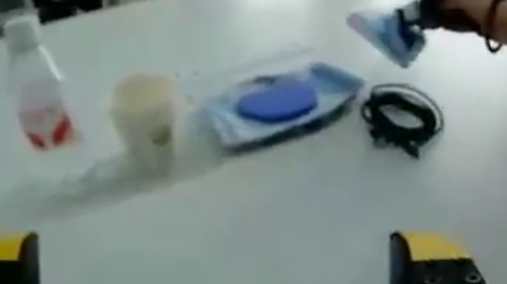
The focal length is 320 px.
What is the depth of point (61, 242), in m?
0.245
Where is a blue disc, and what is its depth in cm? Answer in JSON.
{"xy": [279, 101], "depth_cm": 39.8}
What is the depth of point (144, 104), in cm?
29.4
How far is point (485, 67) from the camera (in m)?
0.467
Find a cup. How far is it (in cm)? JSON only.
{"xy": [144, 112], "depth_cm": 28.5}
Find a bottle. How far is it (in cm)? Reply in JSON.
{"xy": [43, 115], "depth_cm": 24.7}
